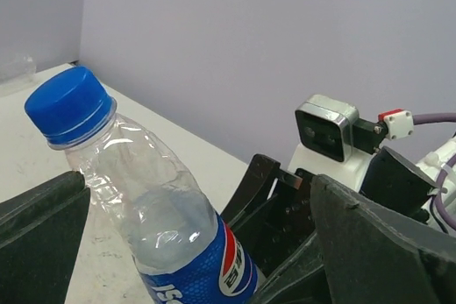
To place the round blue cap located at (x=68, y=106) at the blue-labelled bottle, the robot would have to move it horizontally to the right in the image.
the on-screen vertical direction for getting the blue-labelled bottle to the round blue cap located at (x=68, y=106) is up
